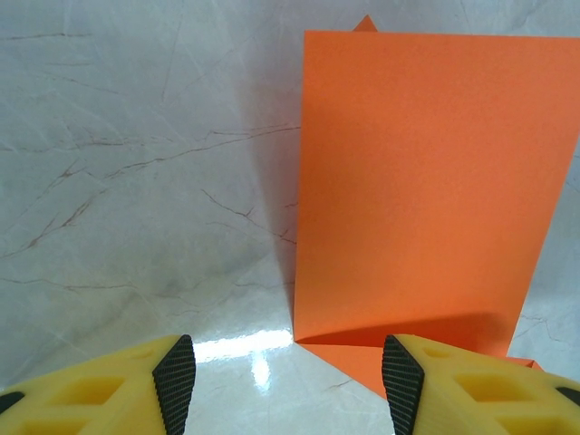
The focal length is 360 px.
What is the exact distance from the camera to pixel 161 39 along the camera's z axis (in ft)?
0.310

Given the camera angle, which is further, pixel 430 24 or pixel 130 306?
pixel 430 24

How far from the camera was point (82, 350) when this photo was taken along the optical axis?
0.308ft

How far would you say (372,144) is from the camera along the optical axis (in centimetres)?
10.1

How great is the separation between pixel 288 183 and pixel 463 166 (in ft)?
0.179

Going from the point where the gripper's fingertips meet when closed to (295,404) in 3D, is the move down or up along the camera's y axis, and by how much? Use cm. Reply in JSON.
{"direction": "down", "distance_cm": 3.3}

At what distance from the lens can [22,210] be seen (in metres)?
0.084

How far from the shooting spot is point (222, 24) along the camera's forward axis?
10.2 centimetres

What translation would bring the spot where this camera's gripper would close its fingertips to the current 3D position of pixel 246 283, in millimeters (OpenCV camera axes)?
(-13, -14, 22)

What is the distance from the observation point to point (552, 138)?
4.26 inches

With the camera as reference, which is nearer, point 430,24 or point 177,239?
point 177,239

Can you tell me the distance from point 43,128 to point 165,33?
0.039 m

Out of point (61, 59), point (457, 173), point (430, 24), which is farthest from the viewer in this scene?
point (430, 24)

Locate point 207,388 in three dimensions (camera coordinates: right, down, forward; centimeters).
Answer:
(-2.5, 5.4, 11.3)

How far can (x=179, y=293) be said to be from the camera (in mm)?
105

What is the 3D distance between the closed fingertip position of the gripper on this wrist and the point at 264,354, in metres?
0.032

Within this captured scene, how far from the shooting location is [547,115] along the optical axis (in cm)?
10.4

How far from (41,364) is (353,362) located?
0.103 meters

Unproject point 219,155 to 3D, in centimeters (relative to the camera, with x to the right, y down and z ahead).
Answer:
(-1.9, -1.9, 10.6)

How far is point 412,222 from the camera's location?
0.377 feet

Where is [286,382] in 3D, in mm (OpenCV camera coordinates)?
(1, 59, 127)

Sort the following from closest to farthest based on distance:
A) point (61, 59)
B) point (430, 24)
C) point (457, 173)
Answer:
point (61, 59), point (457, 173), point (430, 24)

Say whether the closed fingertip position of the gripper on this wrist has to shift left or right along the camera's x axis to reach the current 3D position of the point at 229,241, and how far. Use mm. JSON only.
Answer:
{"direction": "left", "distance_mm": 18}

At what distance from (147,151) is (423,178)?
0.081 meters

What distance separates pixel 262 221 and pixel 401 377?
60 millimetres
